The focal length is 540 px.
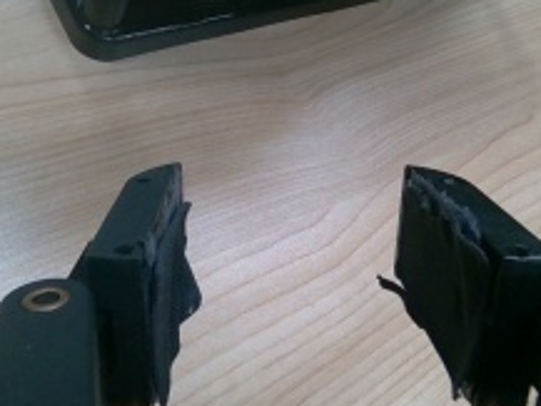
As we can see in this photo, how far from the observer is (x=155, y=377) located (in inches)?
3.20

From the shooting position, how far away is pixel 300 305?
20.4cm

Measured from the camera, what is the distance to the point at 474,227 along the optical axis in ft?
0.273

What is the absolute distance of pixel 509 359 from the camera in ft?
0.261

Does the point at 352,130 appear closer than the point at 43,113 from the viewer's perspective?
No

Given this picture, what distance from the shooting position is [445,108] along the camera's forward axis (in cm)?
28.1

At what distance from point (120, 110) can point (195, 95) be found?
32 millimetres

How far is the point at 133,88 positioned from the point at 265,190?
6.5 centimetres

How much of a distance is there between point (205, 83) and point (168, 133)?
3.0 cm

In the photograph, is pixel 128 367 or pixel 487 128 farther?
pixel 487 128

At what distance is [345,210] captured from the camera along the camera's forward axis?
22.9 cm

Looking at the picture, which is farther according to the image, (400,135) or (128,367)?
(400,135)

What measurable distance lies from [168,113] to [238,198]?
43 millimetres

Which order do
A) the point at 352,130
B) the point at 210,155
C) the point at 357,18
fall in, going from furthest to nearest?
the point at 357,18 → the point at 352,130 → the point at 210,155

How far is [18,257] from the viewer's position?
166mm

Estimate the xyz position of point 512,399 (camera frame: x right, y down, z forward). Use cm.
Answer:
(3.6, 2.9, 8.2)

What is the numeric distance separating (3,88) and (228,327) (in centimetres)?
11.5

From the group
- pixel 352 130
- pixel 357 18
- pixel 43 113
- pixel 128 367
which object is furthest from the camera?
pixel 357 18

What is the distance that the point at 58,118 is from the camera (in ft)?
0.619

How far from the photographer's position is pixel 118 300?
0.075 metres

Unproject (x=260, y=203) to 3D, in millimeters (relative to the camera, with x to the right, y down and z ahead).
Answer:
(-4, 0, 212)

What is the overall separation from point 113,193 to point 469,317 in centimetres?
13.7

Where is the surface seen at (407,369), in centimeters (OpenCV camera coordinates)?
(5.3, 6.5, 21.4)
